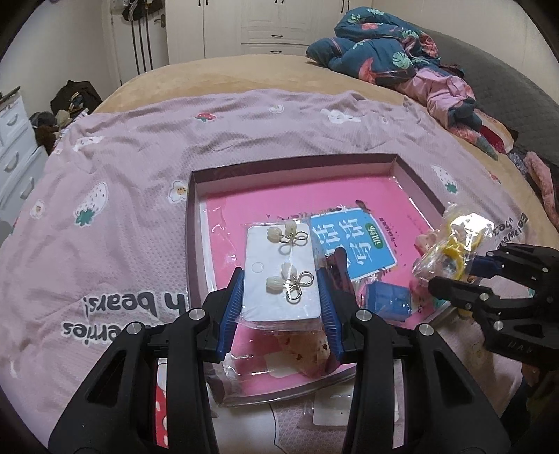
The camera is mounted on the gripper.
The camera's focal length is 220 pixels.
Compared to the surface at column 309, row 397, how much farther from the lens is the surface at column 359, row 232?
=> 104 millimetres
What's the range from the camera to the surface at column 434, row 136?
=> 453 millimetres
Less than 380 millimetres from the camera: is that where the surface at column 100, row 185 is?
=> Yes
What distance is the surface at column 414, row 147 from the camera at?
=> 370 millimetres
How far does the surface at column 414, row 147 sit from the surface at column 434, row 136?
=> 190 millimetres
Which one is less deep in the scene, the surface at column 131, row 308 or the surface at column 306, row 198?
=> The surface at column 131, row 308
